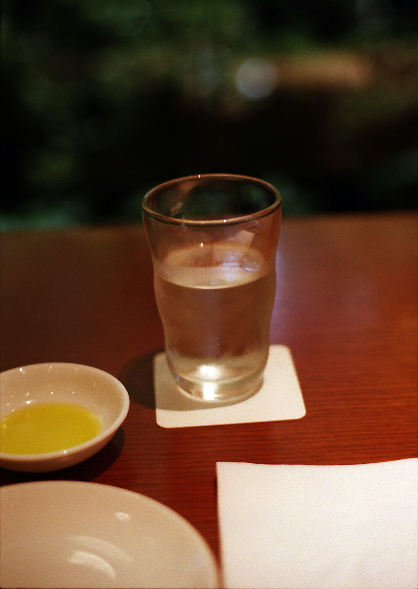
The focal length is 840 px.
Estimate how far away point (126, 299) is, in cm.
63.9
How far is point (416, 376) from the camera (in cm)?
52.6
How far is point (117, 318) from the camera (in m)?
0.609
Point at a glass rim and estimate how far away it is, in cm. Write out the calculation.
Pixel: (211, 221)
Endpoints: (141, 204), (280, 198)
Span in pixels = √((280 - 141)² + (204 - 198)²) = 139 px
True span ≈ 7.8 cm
Distance from the camera = focal length · true span / span in pixels = 840 · 7.8 / 139 = 47.1 cm
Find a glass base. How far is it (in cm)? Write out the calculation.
Pixel: (220, 388)
Endpoints: (180, 389), (260, 386)
Span in pixels = √((260 - 180)² + (389 - 386)²) = 80 px
True span ≈ 4.8 cm
Distance from the camera = focal length · true span / span in pixels = 840 · 4.8 / 80 = 50.4 cm
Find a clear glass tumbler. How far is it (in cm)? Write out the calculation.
Pixel: (214, 278)
Endpoints: (211, 174), (220, 400)
Span in pixels = √((220 - 211)² + (400 - 174)²) = 226 px
True span ≈ 13.2 cm
Distance from the camera = focal length · true span / span in pixels = 840 · 13.2 / 226 = 49.1 cm
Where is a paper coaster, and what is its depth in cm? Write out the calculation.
Pixel: (241, 412)
Endpoints: (156, 404), (301, 392)
Span in pixels = √((301 - 156)² + (404 - 392)²) = 145 px
True span ≈ 8.7 cm
Distance from the camera = focal length · true span / span in pixels = 840 · 8.7 / 145 = 50.4 cm
